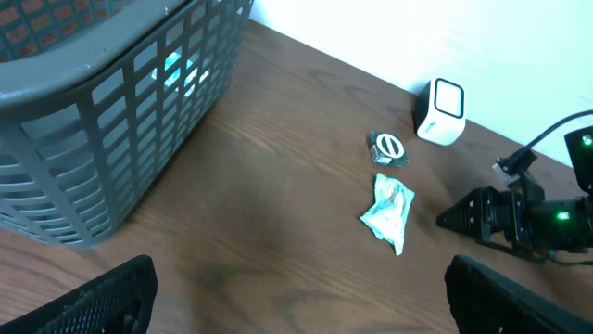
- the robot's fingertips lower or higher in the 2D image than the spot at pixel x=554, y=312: higher
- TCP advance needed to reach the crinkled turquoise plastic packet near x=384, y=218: 29.5 cm
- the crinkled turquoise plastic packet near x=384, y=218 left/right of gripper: right
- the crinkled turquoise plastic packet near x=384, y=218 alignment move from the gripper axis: right by 12.6 cm / down by 19.0 cm
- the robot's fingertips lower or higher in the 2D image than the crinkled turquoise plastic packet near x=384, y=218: lower
